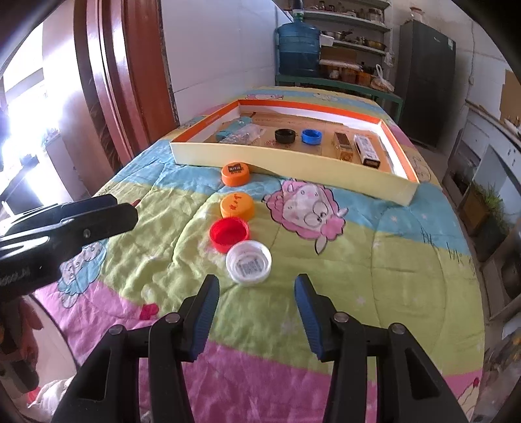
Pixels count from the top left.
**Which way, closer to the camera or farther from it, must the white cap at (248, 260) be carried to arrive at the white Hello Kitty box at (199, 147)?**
farther

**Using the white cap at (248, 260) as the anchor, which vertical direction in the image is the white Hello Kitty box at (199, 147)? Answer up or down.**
up

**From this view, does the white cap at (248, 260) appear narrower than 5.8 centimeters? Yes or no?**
yes

